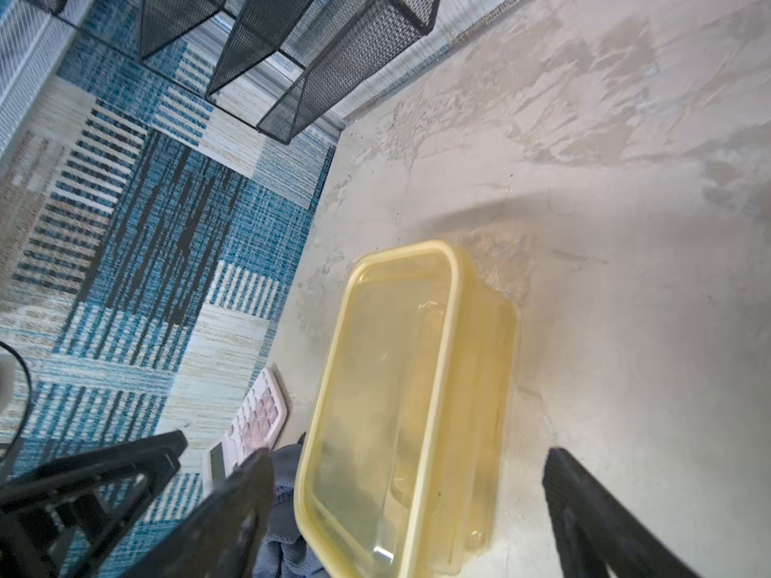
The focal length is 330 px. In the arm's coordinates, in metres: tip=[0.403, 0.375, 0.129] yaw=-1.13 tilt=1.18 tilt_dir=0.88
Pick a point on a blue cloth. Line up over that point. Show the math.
Blue cloth: at (285, 558)
Going straight down, the gripper lands at: (578, 480)
Gap right in the image ≈ -0.219 m
Gap up in the image ≈ -0.048 m
Image right, in the arm's axes = (cos(yaw), sin(yaw)) = (cos(-1.13), sin(-1.13)) = (0.427, -0.904)
Image up, in the arm's axes = (-sin(yaw), cos(yaw)) = (0.904, 0.427)
Move = gap right * image right + gap up * image up = -0.219 * (0.427, -0.904) + (-0.048) * (0.904, 0.427) = (-0.137, 0.177) m
New position = tip + move = (0.403, 0.375) + (-0.137, 0.177) = (0.266, 0.552) m
Distance to move = sqrt((-0.137)^2 + 0.177^2) = 0.224 m
Lined up before the move (within 0.02 m)? 0.224 >= 0.02, so no
